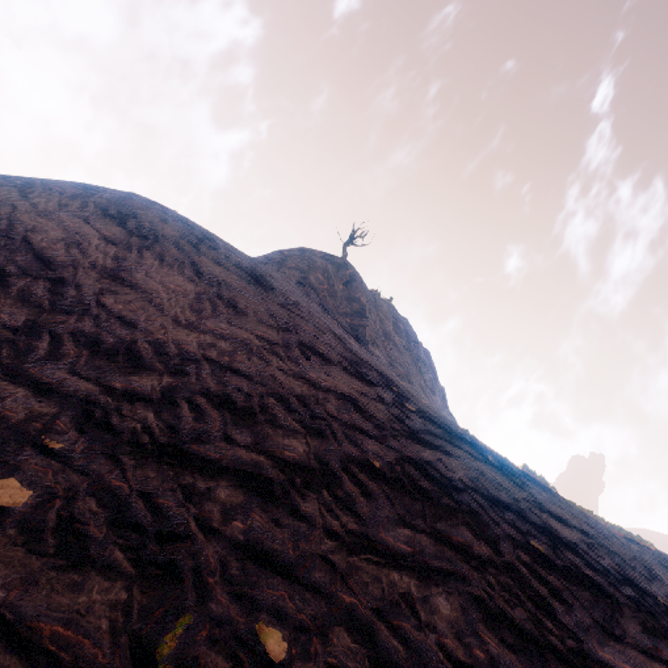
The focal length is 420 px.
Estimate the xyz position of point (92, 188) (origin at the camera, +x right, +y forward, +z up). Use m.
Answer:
(-8.77, 15.50, 5.25)

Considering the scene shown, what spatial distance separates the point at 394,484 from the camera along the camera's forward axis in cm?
711

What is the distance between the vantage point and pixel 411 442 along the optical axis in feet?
29.4

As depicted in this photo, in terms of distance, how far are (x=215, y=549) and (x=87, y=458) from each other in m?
2.12

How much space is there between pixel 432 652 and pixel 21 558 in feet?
13.2

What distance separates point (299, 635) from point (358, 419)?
5.30 meters

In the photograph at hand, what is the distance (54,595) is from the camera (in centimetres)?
343

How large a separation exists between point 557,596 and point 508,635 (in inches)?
61.5

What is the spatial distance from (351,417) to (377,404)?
150cm

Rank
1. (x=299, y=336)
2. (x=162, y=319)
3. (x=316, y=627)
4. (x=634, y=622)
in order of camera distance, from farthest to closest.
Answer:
(x=299, y=336)
(x=162, y=319)
(x=634, y=622)
(x=316, y=627)

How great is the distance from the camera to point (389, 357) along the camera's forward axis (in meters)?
27.1

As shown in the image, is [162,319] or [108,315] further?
[162,319]

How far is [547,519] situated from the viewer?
8182 mm

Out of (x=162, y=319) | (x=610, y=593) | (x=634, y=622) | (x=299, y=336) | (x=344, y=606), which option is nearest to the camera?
(x=344, y=606)

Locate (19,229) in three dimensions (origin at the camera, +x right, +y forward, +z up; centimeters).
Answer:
(-816, 1104, 269)

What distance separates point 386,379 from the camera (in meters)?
13.0

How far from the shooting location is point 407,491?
7.07 m

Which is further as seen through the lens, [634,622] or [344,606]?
[634,622]

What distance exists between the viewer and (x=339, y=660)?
12.4 ft

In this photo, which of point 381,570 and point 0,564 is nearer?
point 0,564

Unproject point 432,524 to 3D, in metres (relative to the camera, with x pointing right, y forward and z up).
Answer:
(1.53, 6.43, -2.97)

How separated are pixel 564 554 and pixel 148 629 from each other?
6.73 meters

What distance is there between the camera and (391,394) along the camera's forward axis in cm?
1164
